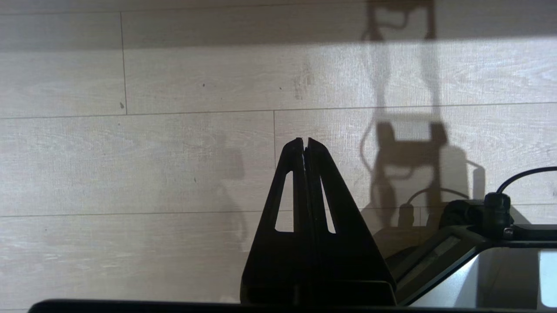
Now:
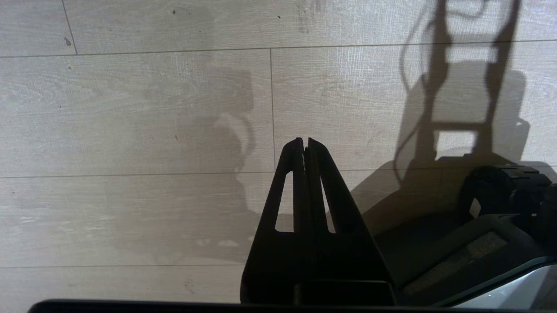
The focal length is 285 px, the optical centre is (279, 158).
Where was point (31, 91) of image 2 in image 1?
[85, 142]
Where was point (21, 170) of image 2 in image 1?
[58, 209]
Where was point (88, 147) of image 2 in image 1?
[120, 188]
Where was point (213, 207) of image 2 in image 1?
[221, 244]
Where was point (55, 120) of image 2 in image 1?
[98, 165]
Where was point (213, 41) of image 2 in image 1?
[231, 105]
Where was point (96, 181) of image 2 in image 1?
[121, 219]
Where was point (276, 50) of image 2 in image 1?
[278, 112]
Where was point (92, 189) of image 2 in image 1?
[115, 227]
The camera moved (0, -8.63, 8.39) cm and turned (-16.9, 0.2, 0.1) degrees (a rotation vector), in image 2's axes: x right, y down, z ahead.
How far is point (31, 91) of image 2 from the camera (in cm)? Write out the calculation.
Same point in image 1: (85, 142)
Lens distortion: small
Without the rotation = (85, 142) rotated by (16.9, -0.2, -0.1) degrees = (71, 54)
Disparity in x = 71 - 31 = 40 px
Pixels from centre = 71 - 279 = -208 px
Depth = (focal length * move right - pixels from centre * move ahead) / disparity = (285 * 0 - (-208) * 8.39) / 40 = (0 - (-1745.12)) / 40 = 1745.12 / 40 = 43.6 cm
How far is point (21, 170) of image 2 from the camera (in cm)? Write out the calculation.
Same point in image 1: (58, 209)
Lens distortion: small
Without the rotation = (58, 209) rotated by (16.9, -0.2, -0.1) degrees = (58, 125)
Disparity in y = 125 - 170 = -45 px
Pixels from centre = 125 - 158 = -33 px
Depth = (focal length * move down - pixels from centre * move ahead) / disparity = (285 * (-8.63) - (-33) * 8.39) / (-45) = (-2459.55 - (-276.87)) / (-45) = -2182.68 / (-45) = 48.5 cm
